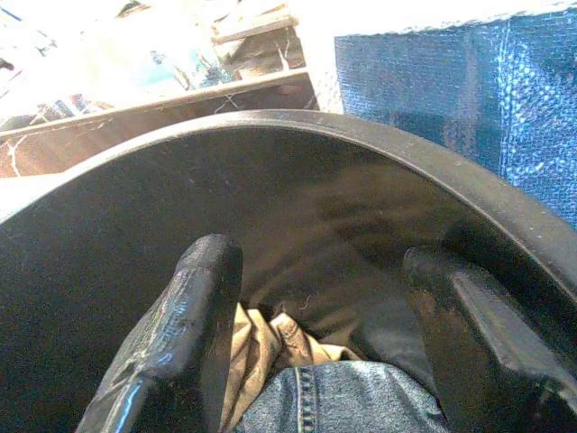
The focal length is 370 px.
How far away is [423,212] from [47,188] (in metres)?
0.18

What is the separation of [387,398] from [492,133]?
0.19 metres

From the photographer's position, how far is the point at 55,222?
0.636 ft

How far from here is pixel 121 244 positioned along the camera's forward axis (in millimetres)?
216

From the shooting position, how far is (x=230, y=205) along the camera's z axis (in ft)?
0.63

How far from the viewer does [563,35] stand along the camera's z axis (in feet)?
0.47

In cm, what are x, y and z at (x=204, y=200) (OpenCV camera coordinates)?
(-4.6, -0.7, 19.3)

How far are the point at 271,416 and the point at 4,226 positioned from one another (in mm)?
203

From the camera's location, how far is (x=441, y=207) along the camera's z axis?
0.10 m

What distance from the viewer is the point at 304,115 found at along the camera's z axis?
0.421 feet

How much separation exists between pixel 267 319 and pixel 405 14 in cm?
23.3

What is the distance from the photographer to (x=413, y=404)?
0.25 m

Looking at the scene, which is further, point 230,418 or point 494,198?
point 230,418

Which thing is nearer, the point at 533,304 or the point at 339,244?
the point at 533,304

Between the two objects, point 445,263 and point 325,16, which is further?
point 325,16

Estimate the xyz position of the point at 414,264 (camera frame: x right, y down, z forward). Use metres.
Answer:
(0.033, 0.014, 0.100)

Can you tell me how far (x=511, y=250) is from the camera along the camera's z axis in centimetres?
7.4

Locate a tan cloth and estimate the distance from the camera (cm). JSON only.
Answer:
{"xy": [261, 338], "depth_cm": 27.9}
